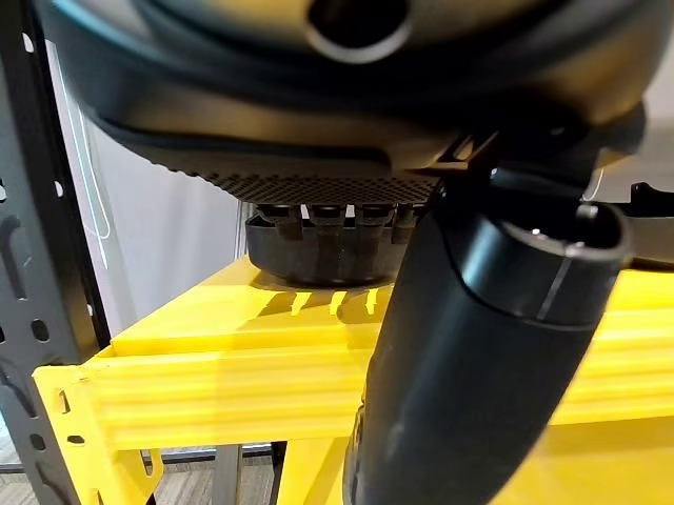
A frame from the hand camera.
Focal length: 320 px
Question: How much more distant from the viewpoint is the spot at (96, 450) than the spot at (503, 468)?
Answer: 0.102 metres

Question: How far are the spot at (255, 342) and the spot at (387, 470) from each other?
Answer: 0.121 metres

Question: Compute the depth of the spot at (387, 470) in camera coordinates.
Answer: 0.074 metres

Question: Length of the straight line joining the spot at (429, 186) and the spot at (503, 468)?
Answer: 0.063 metres

Question: Let me know the depth of the spot at (363, 118).
Answer: 0.051 metres

Question: Depth estimate for the spot at (73, 80), please.
Answer: 0.050 metres

Question: For this image, determine the depth of the spot at (255, 342).
Answer: 0.178 metres

